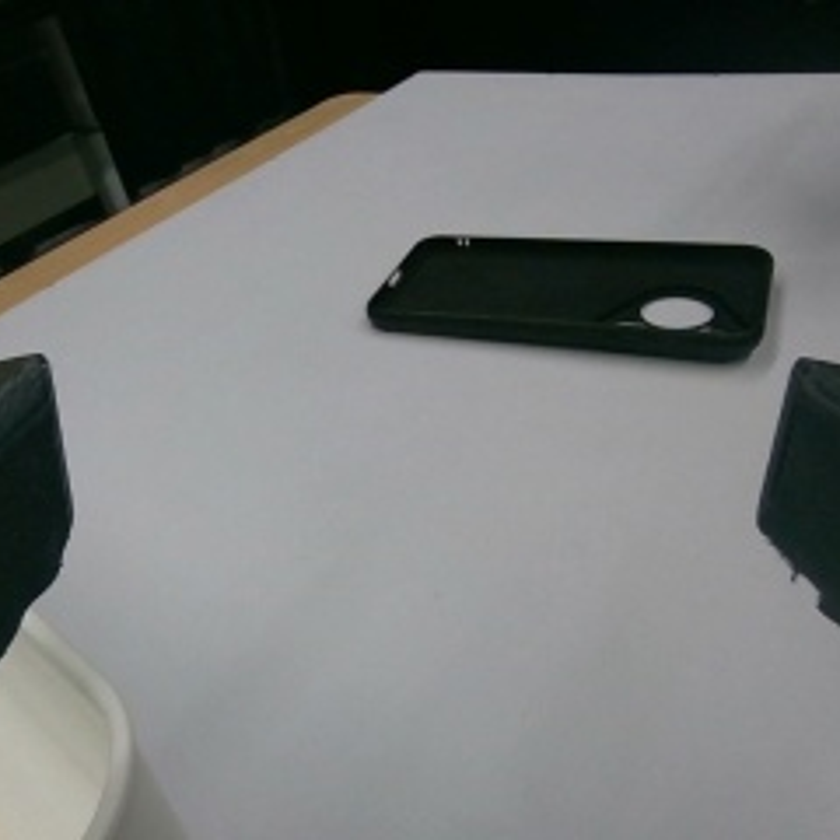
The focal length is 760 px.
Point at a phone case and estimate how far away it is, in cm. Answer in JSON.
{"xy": [579, 292], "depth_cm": 34.8}
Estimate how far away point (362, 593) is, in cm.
23.4
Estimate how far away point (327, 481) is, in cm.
27.7
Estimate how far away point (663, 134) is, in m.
0.49
